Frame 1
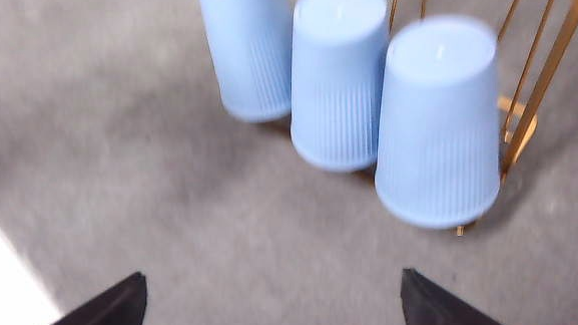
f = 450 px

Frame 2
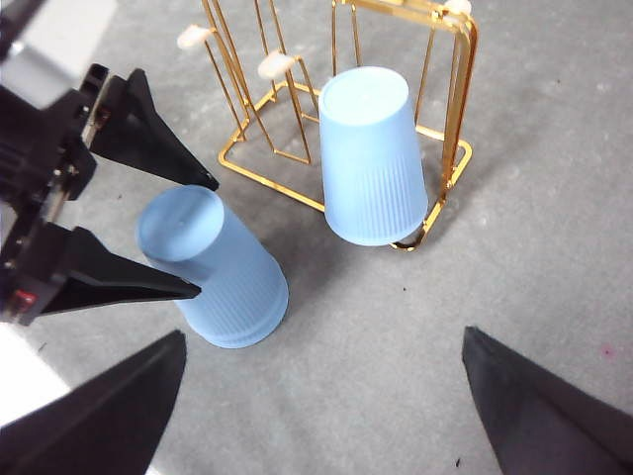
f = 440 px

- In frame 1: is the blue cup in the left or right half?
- Right
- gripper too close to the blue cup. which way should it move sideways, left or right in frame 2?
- Right
